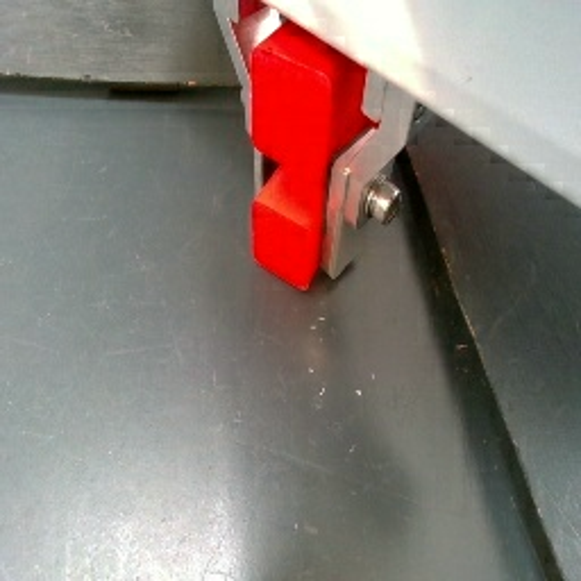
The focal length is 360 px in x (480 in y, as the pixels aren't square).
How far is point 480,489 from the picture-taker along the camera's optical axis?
0.361 ft

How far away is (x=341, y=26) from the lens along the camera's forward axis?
8.1 centimetres

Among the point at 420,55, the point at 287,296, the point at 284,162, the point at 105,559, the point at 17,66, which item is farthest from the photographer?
the point at 17,66

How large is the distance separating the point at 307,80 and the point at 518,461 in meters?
0.103

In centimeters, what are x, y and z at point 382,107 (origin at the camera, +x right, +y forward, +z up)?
(2.8, 9.9, 3.9)

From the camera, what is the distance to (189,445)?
0.109 m

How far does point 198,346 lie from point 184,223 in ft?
0.153

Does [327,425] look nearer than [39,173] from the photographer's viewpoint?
Yes

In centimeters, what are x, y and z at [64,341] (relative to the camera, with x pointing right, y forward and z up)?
(-7.5, 12.1, -1.3)

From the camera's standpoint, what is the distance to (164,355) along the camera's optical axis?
12.2 cm

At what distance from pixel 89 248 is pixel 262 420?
88mm

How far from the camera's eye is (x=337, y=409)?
118 mm

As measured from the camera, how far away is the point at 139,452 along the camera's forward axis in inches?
4.19

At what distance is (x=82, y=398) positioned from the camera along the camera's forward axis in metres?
0.113

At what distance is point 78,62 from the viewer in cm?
18.0

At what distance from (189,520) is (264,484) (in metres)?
0.022

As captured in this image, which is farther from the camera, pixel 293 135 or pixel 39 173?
pixel 39 173

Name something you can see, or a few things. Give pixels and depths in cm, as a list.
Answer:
- dark grey floor (160, 389): 11.7 cm
